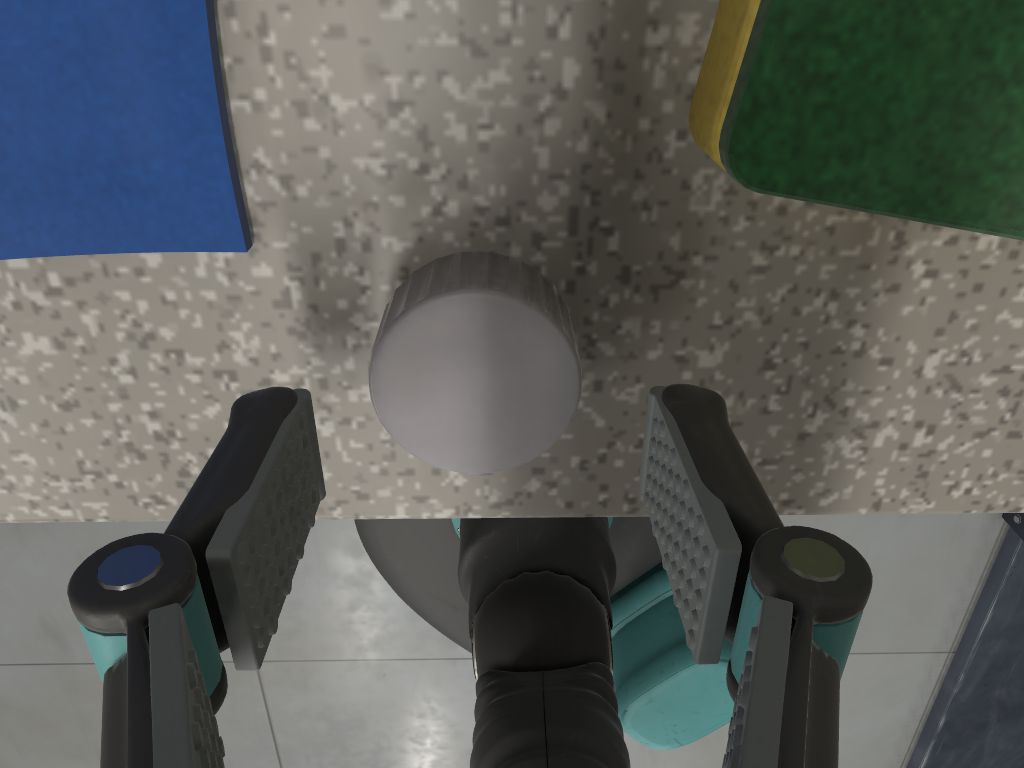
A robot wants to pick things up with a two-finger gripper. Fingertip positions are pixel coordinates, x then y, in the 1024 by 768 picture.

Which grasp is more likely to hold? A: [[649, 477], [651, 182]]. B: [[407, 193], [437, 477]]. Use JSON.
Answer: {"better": "B", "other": "misses"}

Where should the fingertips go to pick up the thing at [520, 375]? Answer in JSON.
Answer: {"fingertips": [[328, 341], [622, 355]]}

